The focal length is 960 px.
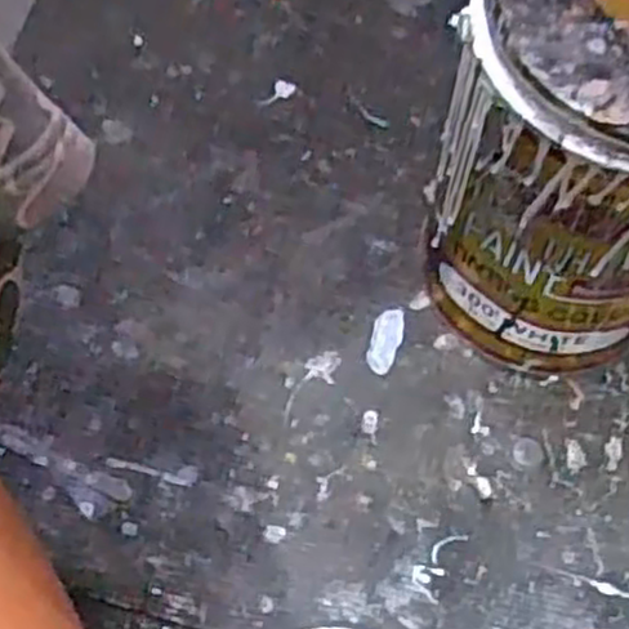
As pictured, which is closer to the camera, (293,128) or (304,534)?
(304,534)

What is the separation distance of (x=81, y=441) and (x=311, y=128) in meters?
0.274

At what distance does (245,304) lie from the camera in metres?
0.634

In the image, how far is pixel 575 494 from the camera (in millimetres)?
578

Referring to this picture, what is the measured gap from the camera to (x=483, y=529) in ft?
1.838

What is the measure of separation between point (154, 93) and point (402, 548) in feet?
1.221

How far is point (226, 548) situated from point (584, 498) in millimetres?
222

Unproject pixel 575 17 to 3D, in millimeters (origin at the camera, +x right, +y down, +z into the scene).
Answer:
(119, -132, 457)

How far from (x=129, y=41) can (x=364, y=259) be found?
9.63 inches

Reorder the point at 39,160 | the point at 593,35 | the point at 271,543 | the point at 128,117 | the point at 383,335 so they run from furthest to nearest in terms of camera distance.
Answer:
1. the point at 128,117
2. the point at 383,335
3. the point at 271,543
4. the point at 593,35
5. the point at 39,160

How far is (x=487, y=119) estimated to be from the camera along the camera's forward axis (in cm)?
46.9

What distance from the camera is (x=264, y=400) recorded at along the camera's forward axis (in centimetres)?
59.7

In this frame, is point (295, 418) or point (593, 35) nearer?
point (593, 35)

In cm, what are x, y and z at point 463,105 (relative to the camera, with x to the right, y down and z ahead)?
(7.4, -10.1, 49.3)

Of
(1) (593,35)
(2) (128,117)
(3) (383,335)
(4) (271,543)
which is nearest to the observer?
(1) (593,35)

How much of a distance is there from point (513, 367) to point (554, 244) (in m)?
0.139

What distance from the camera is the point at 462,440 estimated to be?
1.921ft

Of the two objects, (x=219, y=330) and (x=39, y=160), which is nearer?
(x=39, y=160)

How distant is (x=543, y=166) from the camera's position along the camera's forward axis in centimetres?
44.7

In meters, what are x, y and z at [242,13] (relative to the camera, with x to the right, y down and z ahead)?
(-0.050, -0.214, 0.754)

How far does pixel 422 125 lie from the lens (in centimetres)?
70.1

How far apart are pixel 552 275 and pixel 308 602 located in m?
0.226

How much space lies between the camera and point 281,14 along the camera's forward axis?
2.452 ft
